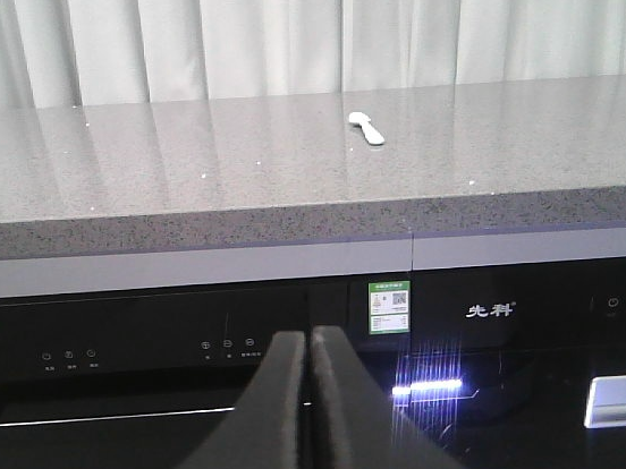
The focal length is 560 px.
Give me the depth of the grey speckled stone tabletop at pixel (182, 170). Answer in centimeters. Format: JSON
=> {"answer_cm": 69.4}
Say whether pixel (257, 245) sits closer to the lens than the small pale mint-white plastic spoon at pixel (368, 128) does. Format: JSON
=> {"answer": true}
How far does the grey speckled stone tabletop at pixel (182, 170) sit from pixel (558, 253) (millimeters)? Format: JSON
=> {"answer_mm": 439}
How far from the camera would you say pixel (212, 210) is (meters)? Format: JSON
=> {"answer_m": 0.565}
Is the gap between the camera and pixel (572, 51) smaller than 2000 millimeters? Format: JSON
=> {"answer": true}
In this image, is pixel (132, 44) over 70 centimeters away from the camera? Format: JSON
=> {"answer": true}
